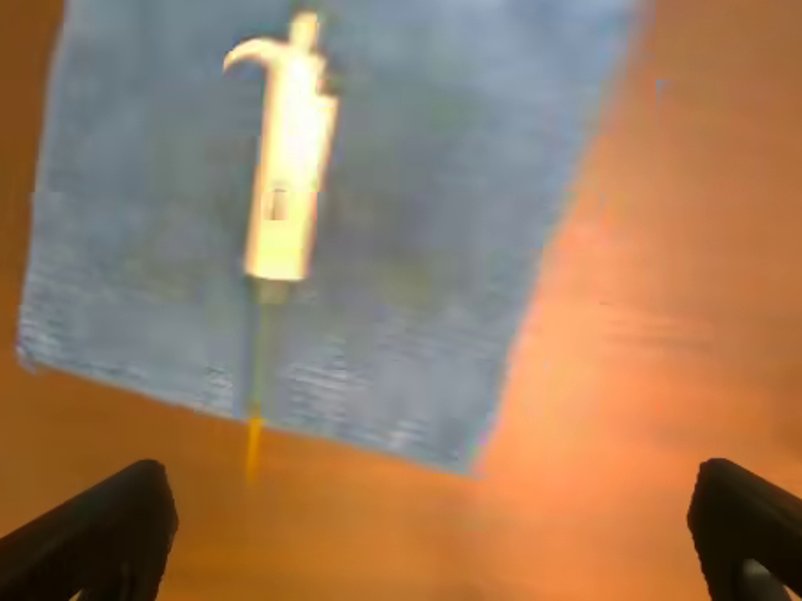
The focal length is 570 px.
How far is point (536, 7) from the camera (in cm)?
29.8
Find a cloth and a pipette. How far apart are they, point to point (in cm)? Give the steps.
Cloth: pixel (448, 196), depth ≈ 32.1 cm
Pipette: pixel (286, 177), depth ≈ 29.6 cm
Offset across the image ≈ 8.5 cm
Depth offset = 32.1 − 29.6 = 2.5 cm
Total distance = √(offset across the image² + depth offset²) = √(8.5² + 2.5²) = 8.9 cm
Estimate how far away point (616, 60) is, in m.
0.31
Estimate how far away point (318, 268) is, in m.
0.33
